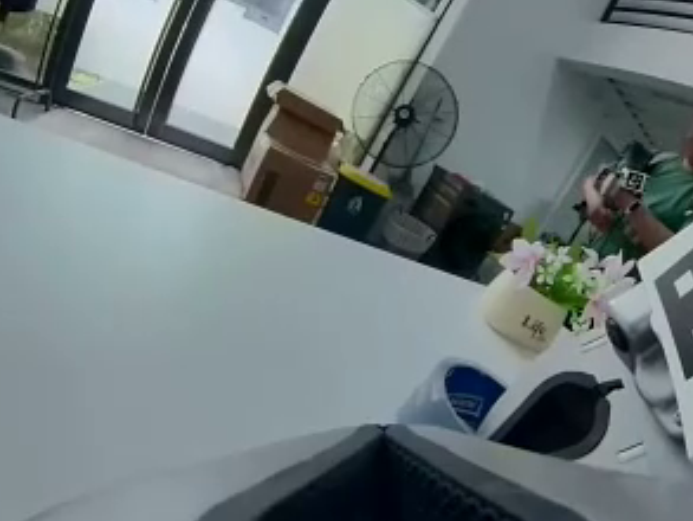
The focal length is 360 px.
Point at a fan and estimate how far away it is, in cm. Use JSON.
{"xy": [396, 119], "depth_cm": 247.3}
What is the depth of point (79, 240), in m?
0.224
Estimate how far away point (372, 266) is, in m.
0.456
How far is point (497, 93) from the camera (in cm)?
293.6
